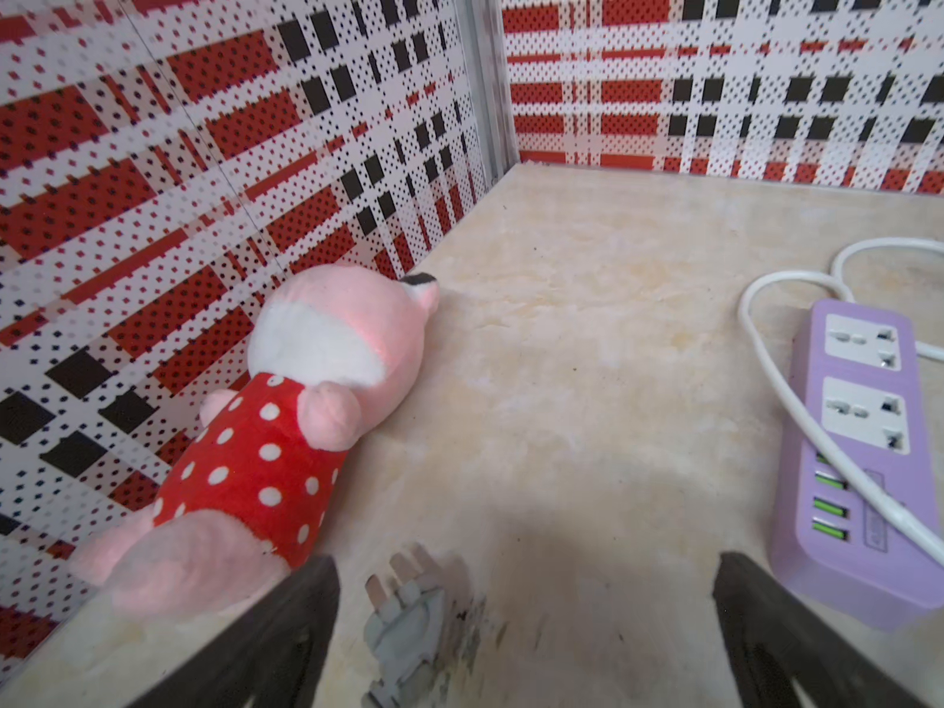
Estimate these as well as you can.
gripper lateral delta to the purple power strip: 12.8 centimetres to the right
the purple power strip approach depth from the jaw tips: 4.4 centimetres
